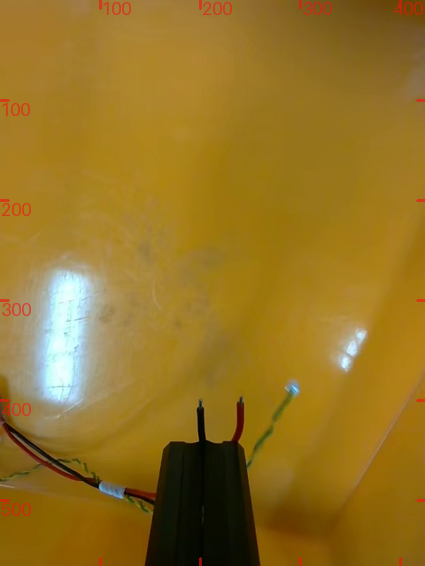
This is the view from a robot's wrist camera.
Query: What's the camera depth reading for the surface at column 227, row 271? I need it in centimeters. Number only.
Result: 16.1
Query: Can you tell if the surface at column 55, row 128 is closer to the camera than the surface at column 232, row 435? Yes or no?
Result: yes
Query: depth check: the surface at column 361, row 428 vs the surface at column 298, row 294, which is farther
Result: surface at column 361, row 428
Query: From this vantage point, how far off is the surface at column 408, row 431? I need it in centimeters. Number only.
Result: 18.9
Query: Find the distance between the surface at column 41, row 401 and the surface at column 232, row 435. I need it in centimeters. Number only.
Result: 10.5
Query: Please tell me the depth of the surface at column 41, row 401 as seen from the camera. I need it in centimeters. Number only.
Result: 18.4
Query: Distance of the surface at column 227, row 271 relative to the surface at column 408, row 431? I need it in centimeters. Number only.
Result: 13.6
